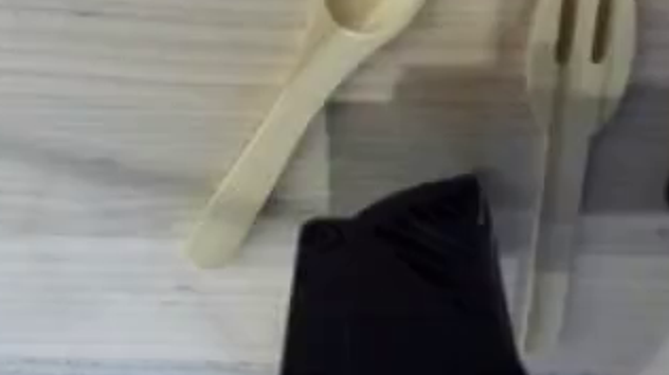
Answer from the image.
Query: the spoon near (314, 79) further than 10 centimetres from cam
Yes or no?
Result: Yes.
Query: Find the depth of the fork near (566, 153). Use cm.
Result: 19.9 centimetres.
Query: Give the depth of point (15, 26) relative to the camera. Use cm.
Result: 19.1 centimetres.
Query: Depth-wise, which is further back, point (625, 20) or point (636, 337)?
Result: Point (636, 337).
Query: How far are the spoon near (314, 79) and the fork near (566, 153) from each other in cm?
Result: 6.9 centimetres.
Query: Depth order question: does point (358, 54) come after point (223, 248) going away from the camera? Yes or no?
Result: No.
Query: Report the depth value at point (303, 62). Use cm.
Result: 18.7 centimetres.
